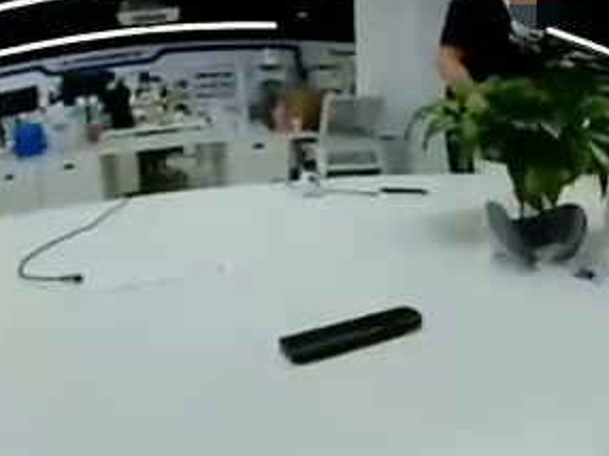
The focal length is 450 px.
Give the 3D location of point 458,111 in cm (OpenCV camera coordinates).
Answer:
(27.3, -20.7, 74.8)

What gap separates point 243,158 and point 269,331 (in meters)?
2.377

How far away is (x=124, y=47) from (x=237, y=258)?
15.619 feet

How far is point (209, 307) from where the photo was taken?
0.505 m

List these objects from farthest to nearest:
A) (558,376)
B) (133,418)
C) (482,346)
(482,346) → (558,376) → (133,418)

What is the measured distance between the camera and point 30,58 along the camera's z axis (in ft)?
13.644

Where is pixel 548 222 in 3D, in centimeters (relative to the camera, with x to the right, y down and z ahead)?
(39.2, -1.5, 65.0)

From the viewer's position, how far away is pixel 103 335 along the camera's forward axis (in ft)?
1.433

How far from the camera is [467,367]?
1.249ft

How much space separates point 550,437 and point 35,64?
546.0 centimetres

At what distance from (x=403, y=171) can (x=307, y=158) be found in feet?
2.101

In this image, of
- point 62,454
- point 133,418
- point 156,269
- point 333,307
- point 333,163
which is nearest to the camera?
point 62,454

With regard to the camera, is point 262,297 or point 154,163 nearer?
point 262,297

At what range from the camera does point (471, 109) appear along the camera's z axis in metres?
0.718

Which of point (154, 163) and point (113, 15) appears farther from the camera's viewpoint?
point (113, 15)

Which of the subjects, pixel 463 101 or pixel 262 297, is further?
pixel 463 101

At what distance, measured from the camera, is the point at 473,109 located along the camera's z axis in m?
0.713

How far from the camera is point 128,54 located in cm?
448.4

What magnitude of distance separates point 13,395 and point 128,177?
3045mm

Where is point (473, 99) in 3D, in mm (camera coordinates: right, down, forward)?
(293, -225, 720)

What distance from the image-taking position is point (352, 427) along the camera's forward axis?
0.313 meters

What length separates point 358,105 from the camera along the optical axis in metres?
2.877

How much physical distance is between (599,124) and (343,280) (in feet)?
1.609
